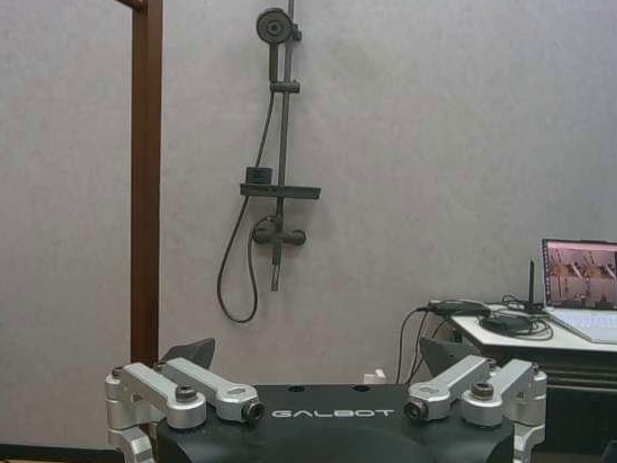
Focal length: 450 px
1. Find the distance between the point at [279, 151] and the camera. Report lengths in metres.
I'd estimate 1.64 metres.
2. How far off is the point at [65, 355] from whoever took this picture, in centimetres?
168 centimetres or so.
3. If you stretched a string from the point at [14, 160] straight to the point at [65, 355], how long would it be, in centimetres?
Straight line: 77 centimetres.
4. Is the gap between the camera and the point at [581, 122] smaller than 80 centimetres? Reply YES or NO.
NO
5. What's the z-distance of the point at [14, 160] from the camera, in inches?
It's about 64 inches away.
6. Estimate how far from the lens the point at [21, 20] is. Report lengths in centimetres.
It's about 160 centimetres away.
